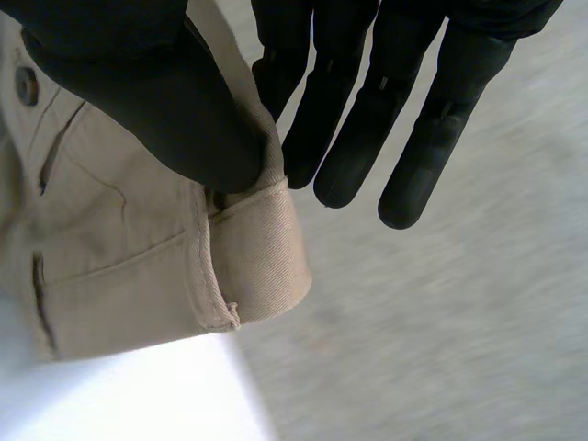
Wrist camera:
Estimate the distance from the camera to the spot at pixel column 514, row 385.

52.9 cm

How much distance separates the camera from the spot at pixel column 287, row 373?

56.7 cm

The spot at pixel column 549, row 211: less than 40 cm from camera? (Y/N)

N

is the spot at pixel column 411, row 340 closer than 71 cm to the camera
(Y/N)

Y

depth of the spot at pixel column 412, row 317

54.4 cm

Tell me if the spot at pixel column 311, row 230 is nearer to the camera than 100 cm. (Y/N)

Y

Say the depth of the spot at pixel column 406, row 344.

54.6 cm

